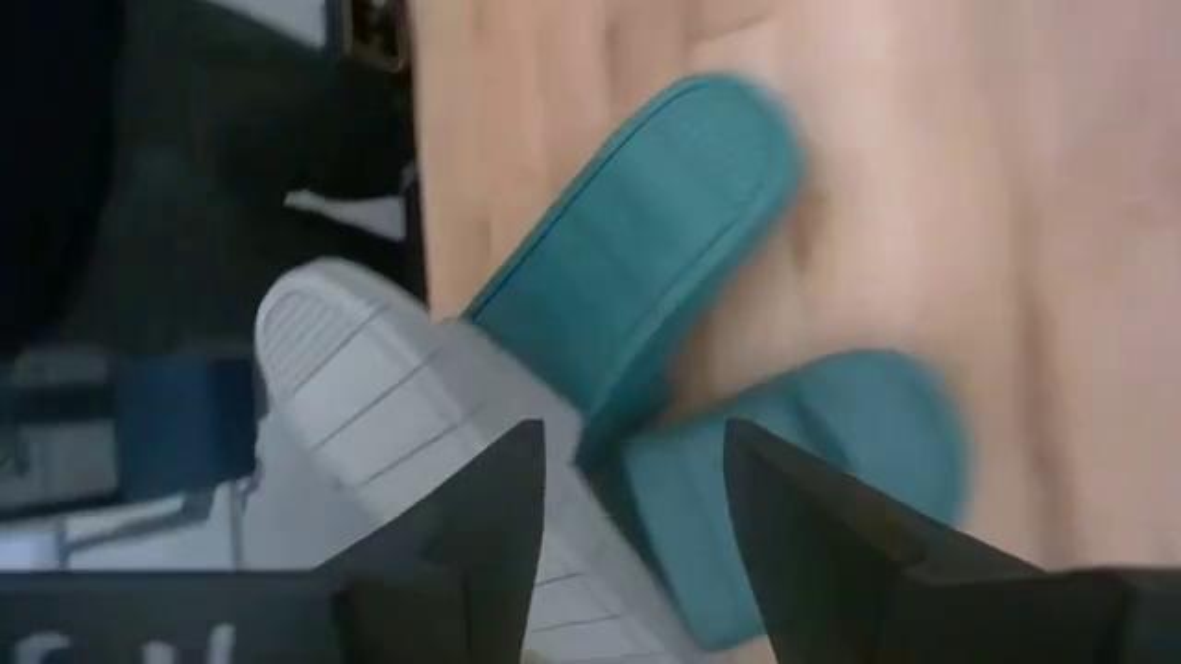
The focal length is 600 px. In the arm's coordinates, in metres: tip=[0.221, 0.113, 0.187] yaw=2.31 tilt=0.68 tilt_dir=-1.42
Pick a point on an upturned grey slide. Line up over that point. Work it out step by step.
Upturned grey slide: at (399, 415)
Spot straight below the gripper: (836, 382)
Gap right in the picture ≈ -0.130 m
Gap up in the picture ≈ -0.011 m
Picture right, in the arm's axes = (cos(yaw), sin(yaw)) = (cos(2.31), sin(2.31)) = (-0.674, 0.739)
Picture up, in the arm's axes = (-sin(yaw), cos(yaw)) = (-0.739, -0.674)
Move = gap right × picture right + gap up × picture up = -0.130 × (-0.674, 0.739) + (-0.011) × (-0.739, -0.674) = (0.096, -0.089) m
Goal = tip + move = (0.221, 0.113) + (0.096, -0.089) = (0.317, 0.024) m
Length of the move = √(0.096² + (-0.089)²) = 0.131 m
Already lined up (within 0.02 m)? 0.131 ≥ 0.02, so no
